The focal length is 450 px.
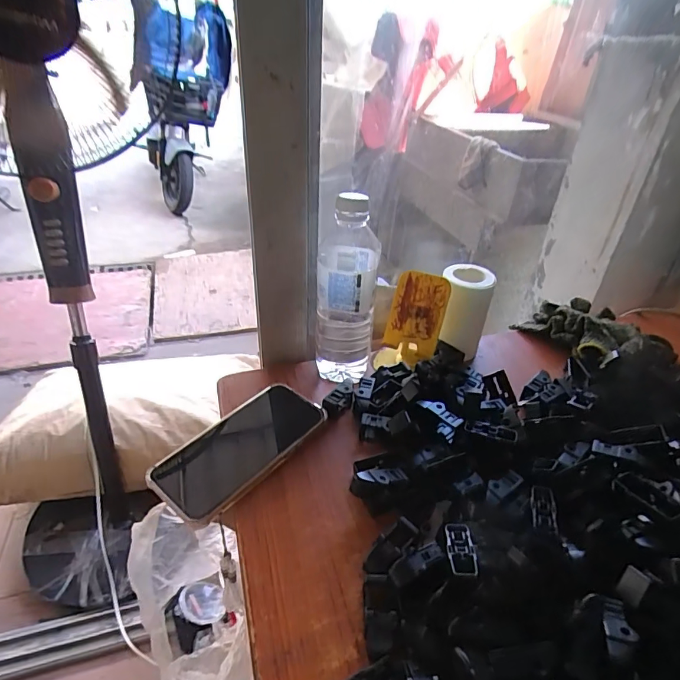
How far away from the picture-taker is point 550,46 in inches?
82.00

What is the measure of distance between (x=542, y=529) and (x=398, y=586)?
12.8 cm

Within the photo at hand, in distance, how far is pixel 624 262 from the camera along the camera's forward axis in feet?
3.132

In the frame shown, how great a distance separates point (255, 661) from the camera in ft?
0.976

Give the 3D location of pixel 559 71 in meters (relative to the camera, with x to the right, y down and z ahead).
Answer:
(0.855, -1.046, 1.743)

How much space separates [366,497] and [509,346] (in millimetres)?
340

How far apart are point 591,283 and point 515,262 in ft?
1.332

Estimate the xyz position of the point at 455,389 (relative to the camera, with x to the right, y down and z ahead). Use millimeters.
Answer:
(129, 56, 499)

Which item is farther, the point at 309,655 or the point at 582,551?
the point at 582,551

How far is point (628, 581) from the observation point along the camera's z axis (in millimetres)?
301

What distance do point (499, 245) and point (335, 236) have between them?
1043 mm

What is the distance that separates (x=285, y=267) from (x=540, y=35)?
90.61 inches

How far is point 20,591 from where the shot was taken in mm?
881

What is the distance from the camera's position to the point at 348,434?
0.470 meters

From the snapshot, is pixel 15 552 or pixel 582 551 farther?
pixel 15 552

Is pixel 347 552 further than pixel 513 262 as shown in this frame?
No

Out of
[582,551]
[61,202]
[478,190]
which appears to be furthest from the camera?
[478,190]

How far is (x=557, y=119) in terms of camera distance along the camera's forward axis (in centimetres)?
171.9

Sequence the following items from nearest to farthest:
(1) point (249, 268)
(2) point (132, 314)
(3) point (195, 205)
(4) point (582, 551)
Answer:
1. (4) point (582, 551)
2. (2) point (132, 314)
3. (1) point (249, 268)
4. (3) point (195, 205)

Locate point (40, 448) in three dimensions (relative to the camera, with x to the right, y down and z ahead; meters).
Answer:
(-0.622, 0.225, 0.929)

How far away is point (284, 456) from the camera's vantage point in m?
0.430

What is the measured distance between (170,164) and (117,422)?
6.190 feet

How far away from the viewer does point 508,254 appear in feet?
4.524
